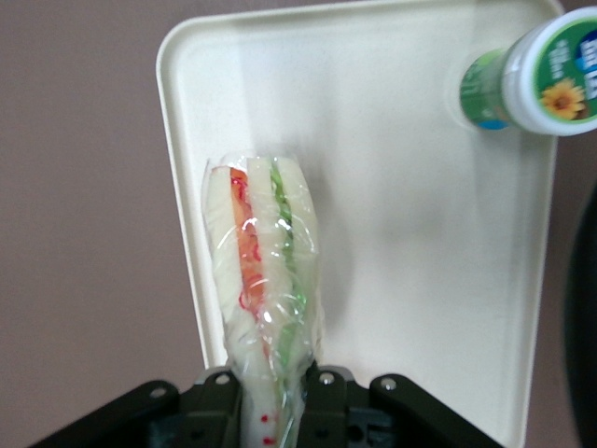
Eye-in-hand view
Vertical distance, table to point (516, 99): 7.7cm
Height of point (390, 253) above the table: 0.0cm
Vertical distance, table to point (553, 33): 8.4cm
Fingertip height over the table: 13.2cm
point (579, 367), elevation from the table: 1.8cm
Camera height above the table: 26.7cm
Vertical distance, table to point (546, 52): 8.4cm
